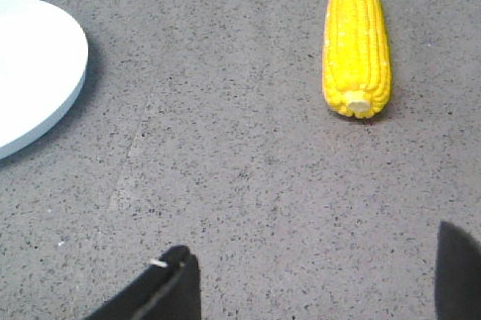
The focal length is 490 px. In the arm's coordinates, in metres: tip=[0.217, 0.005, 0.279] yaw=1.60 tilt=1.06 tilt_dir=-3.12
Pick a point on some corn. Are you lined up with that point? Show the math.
Corn: at (356, 39)
Spot straight below the gripper: below the picture
Error right in the picture ≈ 0.032 m
Error up in the picture ≈ 0.246 m
Picture right, in the arm's axes = (cos(yaw), sin(yaw)) = (cos(1.60), sin(1.60)) = (-0.029, 1.000)
Picture up, in the arm's axes = (-sin(yaw), cos(yaw)) = (-1.000, -0.029)
Move = error right · picture right + error up · picture up = 0.032 · (-0.029, 1.000) + 0.246 · (-1.000, -0.029) = (-0.247, 0.025) m
New position = tip + move = (0.217, 0.005) + (-0.247, 0.025) = (-0.030, 0.030) m
Distance to move = √((-0.247)² + 0.025²) = 0.248 m
Lined up (within 0.02 m)? 0.248 ≥ 0.02, so no
